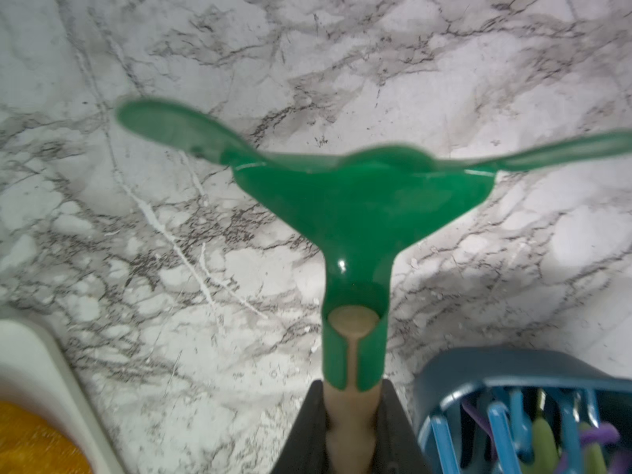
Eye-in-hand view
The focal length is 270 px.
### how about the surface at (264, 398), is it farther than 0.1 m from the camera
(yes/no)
Yes.

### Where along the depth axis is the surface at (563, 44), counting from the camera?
Approx. 0.174 m.

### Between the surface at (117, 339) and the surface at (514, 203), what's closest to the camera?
The surface at (514, 203).

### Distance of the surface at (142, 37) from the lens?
Approx. 0.222 m.

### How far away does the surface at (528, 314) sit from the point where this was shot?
Approx. 0.192 m.

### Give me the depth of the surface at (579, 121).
Approx. 0.176 m.

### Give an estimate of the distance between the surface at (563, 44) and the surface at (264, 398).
Approx. 0.347 m.

